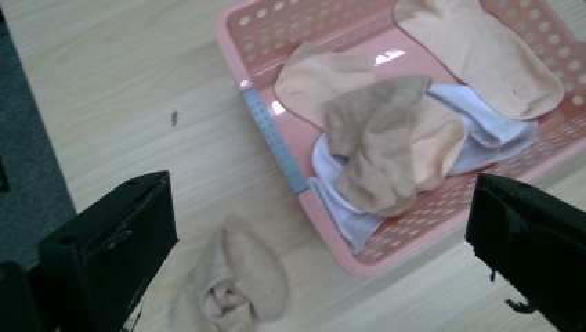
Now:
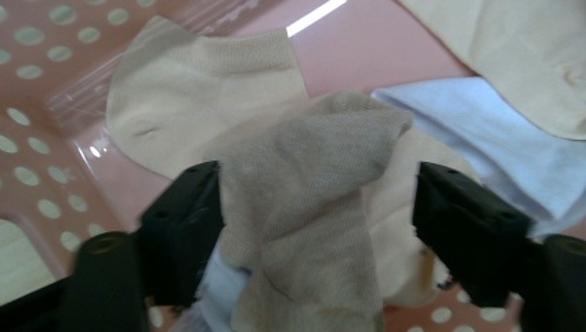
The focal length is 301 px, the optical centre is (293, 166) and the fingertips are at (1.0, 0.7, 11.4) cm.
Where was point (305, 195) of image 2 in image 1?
[386, 108]
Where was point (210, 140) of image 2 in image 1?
[326, 101]
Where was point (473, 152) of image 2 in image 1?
[462, 113]
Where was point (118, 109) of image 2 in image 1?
[283, 80]
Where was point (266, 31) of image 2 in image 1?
[358, 52]
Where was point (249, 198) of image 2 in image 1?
[354, 118]
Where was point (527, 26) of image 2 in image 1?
[491, 64]
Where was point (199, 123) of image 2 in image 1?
[321, 92]
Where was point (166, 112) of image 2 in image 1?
[306, 85]
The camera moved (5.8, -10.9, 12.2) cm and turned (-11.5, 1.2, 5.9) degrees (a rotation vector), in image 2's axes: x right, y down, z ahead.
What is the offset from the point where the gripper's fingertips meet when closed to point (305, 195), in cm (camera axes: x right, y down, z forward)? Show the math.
Match in image 1: (386, 108)
Lens distortion: small
Without the rotation = (386, 108) rotated by (11.5, -1.2, -5.9) degrees = (375, 33)
Disparity in y = 33 - 195 = -162 px
Pixels from centre = 33 - 166 = -133 px
Depth = (focal length * move down - pixels from centre * move ahead) / disparity = (301 * (-10.9) - (-133) * 12.2) / (-162) = (-3280.9 - (-1622.6)) / (-162) = -1658.3 / (-162) = 10.2 cm
Right of the camera = (x - centre x) * depth / focal length = (305 - 293) * 10.2 / 301 = 0.4 cm
Down from the camera = (y - centre y) * depth / focal length = (195 - 166) * 10.2 / 301 = 1.0 cm
From the fingertips = (right, down, depth) - fingertips = (0.4, 1.0, 10.2) - (1.0, 0.7, 11.4) = (-0.6, 0.3, -1.2) cm
Is that point where the fingertips would close? yes
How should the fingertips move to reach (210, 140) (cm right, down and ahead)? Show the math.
Match in image 1: (326, 101)
Lens distortion: small
Without the rotation = (326, 101) rotated by (11.5, -1.2, -5.9) degrees = (311, 31)
Disparity in y = 31 - 140 = -109 px
Pixels from centre = 31 - 166 = -135 px
Depth = (focal length * move down - pixels from centre * move ahead) / disparity = (301 * (-10.9) - (-135) * 12.2) / (-109) = (-3280.9 - (-1647)) / (-109) = -1633.9 / (-109) = 15.0 cm
Right of the camera = (x - centre x) * depth / focal length = (210 - 293) * 15.0 / 301 = -4.1 cm
Down from the camera = (y - centre y) * depth / focal length = (140 - 166) * 15.0 / 301 = -1.3 cm
From the fingertips = (right, down, depth) - fingertips = (-4.1, -1.3, 15.0) - (1.0, 0.7, 11.4) = (-5.1, -2.0, 3.6) cm
Is that point where the fingertips would close? no
